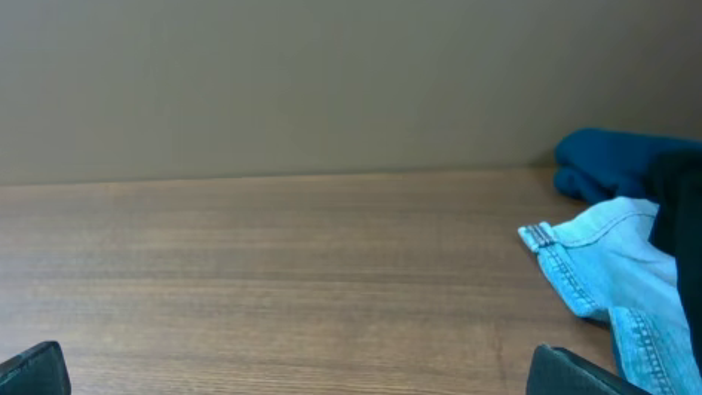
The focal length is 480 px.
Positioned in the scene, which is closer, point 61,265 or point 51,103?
point 61,265

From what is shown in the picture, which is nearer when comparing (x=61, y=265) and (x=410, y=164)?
(x=61, y=265)

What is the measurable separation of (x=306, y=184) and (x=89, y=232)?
26.3 cm

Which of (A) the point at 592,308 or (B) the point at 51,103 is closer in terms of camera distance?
(A) the point at 592,308

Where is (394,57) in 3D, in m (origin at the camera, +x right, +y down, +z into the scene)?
(0.048, -0.162, 0.559)

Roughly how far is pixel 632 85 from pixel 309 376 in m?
0.487

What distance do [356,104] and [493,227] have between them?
21.9 centimetres

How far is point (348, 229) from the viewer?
1.671 feet

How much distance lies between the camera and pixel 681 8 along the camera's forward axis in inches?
20.63

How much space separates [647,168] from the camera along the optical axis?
0.493 meters

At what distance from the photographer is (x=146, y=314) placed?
39.8 centimetres

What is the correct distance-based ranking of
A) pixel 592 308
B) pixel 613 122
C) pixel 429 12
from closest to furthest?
pixel 592 308, pixel 429 12, pixel 613 122

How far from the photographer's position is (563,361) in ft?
0.290

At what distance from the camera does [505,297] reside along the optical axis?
40.0 cm

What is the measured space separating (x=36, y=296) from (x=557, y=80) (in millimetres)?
593

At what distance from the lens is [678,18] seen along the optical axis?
52.9 centimetres

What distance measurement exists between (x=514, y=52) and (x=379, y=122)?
17.0 centimetres

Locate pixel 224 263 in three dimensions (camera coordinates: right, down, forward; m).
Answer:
(-0.124, 0.064, 0.462)

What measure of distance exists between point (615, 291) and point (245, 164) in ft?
1.449

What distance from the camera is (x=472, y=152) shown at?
2.029 ft

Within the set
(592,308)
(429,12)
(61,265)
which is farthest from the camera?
(429,12)

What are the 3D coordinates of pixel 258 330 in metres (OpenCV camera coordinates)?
(-0.073, 0.105, 0.376)

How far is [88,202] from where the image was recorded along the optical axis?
0.602 metres
